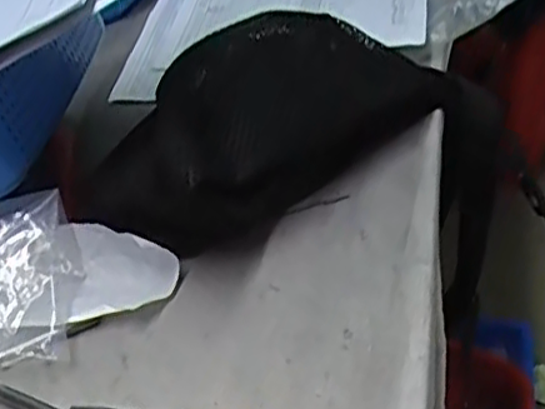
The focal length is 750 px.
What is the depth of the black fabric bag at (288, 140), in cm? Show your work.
Edge pixels: (86, 219), (380, 43)
Physical size ≈ 20.0 cm
Size in pixels = √((380 − 86)² + (219 − 43)²) = 343 px
Distance from the camera = focal length × physical size ÷ size in pixels = 750 × 20.0 ÷ 343 = 43.7 cm
